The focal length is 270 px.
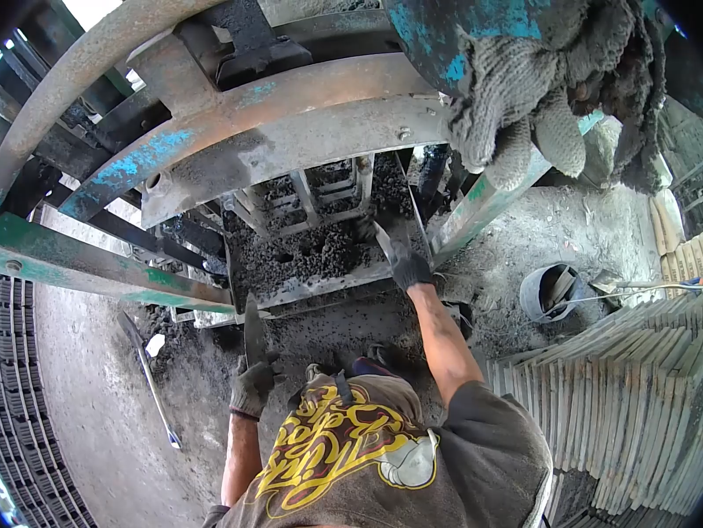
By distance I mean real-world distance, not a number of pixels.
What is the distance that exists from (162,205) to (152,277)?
14.7 cm

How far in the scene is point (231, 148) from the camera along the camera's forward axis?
0.327 metres

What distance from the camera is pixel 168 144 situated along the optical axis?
0.869 ft

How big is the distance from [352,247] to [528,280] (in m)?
0.989

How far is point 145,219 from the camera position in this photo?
31.4 centimetres

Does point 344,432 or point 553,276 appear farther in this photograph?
point 553,276

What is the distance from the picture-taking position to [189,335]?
131.8cm

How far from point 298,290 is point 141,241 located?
0.465 m

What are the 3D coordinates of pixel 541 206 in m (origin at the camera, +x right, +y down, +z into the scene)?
(1.225, -0.391, 1.404)

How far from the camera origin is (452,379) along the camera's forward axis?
1.334 feet

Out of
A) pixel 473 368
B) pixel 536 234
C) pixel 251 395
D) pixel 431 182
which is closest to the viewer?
pixel 473 368

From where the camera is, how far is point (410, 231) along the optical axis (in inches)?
30.51

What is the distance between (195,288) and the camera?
20.98 inches

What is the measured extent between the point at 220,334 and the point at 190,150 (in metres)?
1.333

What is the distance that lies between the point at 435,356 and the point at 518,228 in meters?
1.293

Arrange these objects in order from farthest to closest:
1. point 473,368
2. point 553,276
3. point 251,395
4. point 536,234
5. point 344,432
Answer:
point 536,234 > point 553,276 > point 251,395 > point 473,368 > point 344,432

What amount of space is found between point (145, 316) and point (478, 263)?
2054mm

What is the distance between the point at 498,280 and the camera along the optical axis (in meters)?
1.292

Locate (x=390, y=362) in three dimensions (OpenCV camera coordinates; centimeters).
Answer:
(18.8, 47.0, 122.9)

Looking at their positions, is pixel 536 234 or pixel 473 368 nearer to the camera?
pixel 473 368

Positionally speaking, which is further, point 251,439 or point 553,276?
point 553,276

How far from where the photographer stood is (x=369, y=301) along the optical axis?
137.8 centimetres

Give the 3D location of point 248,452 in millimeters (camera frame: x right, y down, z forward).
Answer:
(-200, 363, 403)
